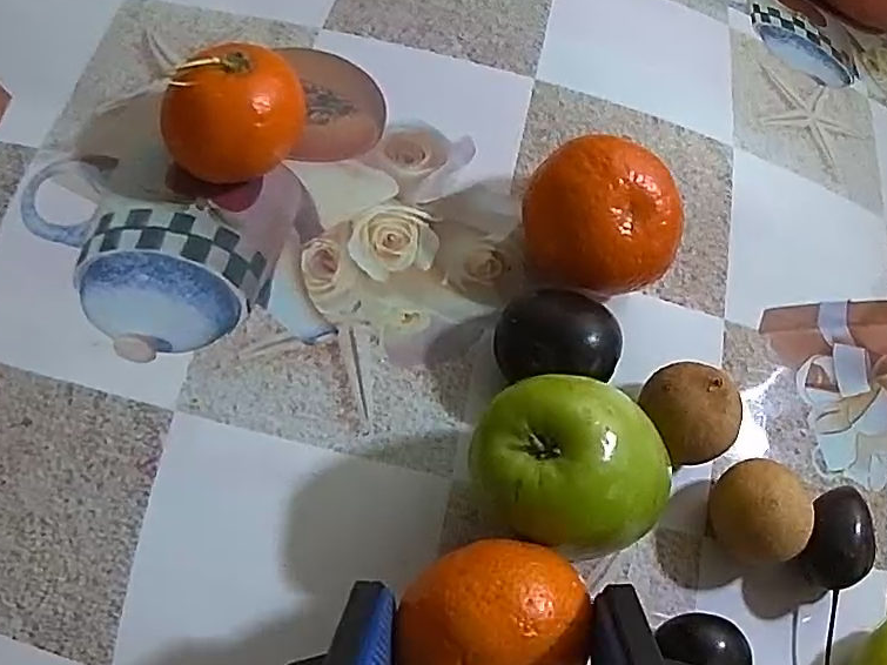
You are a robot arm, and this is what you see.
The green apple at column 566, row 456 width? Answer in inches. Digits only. 1.5
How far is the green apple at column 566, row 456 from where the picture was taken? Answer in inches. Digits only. 5.2
